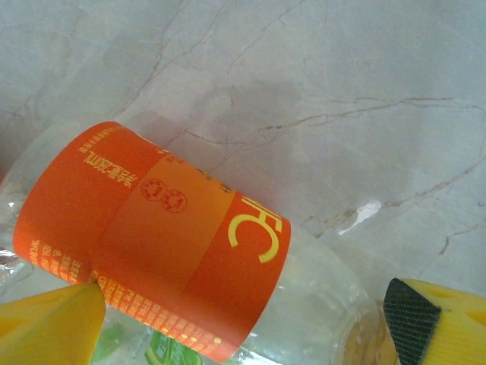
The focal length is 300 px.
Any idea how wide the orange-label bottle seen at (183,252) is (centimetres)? 5.2 cm
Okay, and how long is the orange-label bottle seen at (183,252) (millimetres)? 76 mm
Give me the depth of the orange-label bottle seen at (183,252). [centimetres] 8.8 cm
